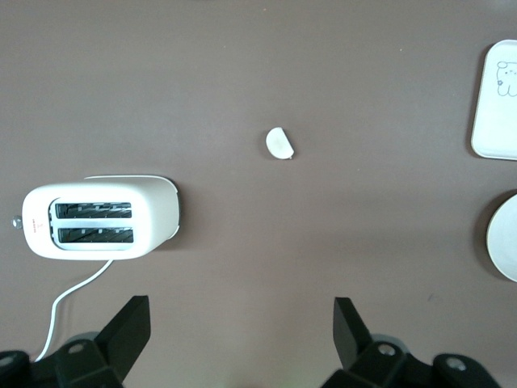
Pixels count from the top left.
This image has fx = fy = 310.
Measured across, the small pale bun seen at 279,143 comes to 1.7 inches.
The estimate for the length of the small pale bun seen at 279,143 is 2.6 inches.
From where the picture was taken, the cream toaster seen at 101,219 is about 20.9 inches away.
